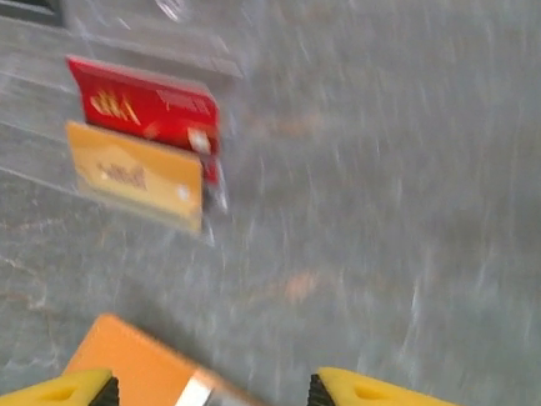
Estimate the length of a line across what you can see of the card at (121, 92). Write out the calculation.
Real size ≈ 9.2 cm
Edge pixels: (68, 66), (217, 140)
Size in the image = √((217 − 68)² + (140 − 66)²) = 166 px
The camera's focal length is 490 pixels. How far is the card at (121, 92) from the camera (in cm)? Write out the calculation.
Distance from the camera = focal length × real size ÷ size in the image = 490 × 9.2 ÷ 166 = 27.2 cm
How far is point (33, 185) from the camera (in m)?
0.330
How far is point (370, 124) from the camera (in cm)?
29.8
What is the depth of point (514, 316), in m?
0.247
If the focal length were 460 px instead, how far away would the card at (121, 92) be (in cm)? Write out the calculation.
Distance from the camera = focal length × real size ÷ size in the image = 460 × 9.2 ÷ 166 = 25.5 cm
